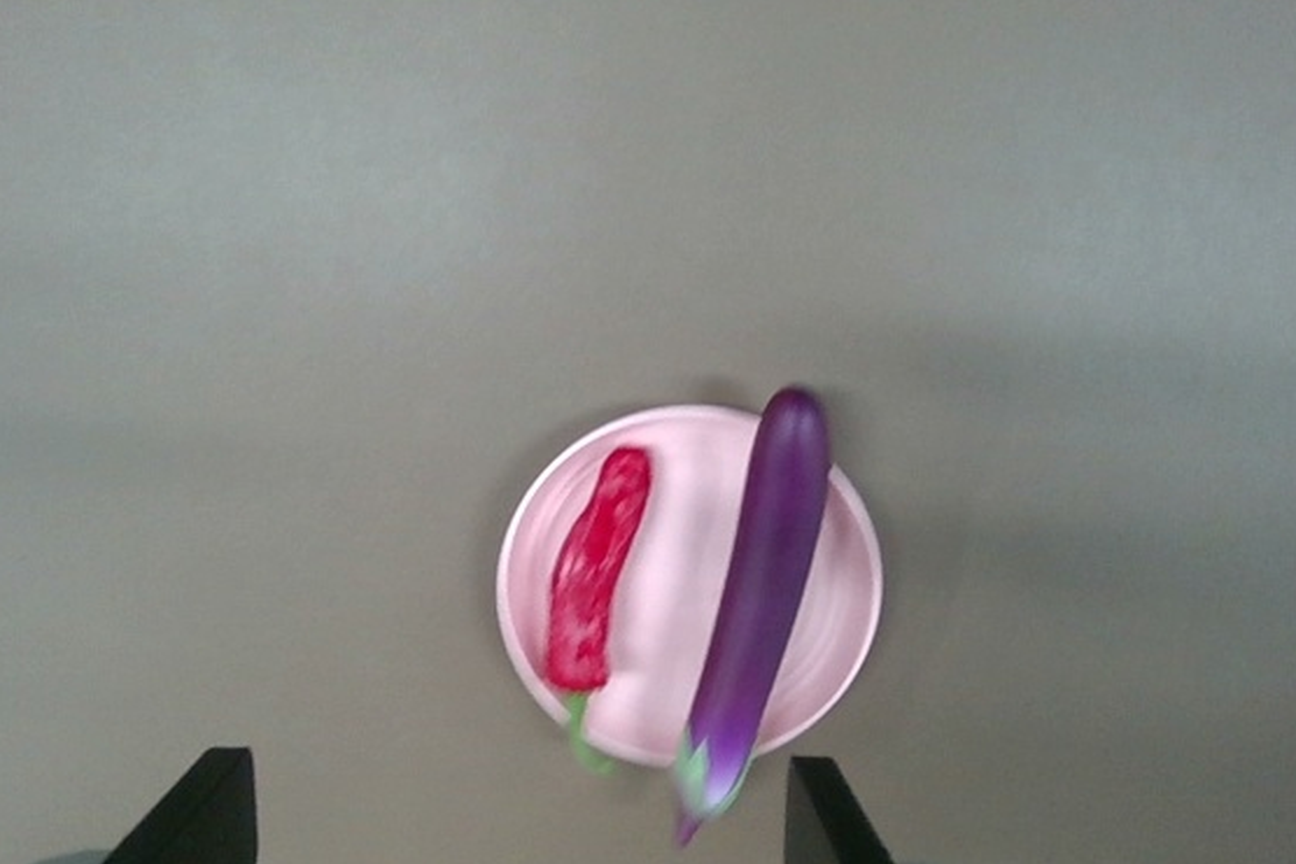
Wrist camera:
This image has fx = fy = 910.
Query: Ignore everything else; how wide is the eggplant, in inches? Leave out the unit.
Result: 1.5
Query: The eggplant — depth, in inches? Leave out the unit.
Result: 17.0
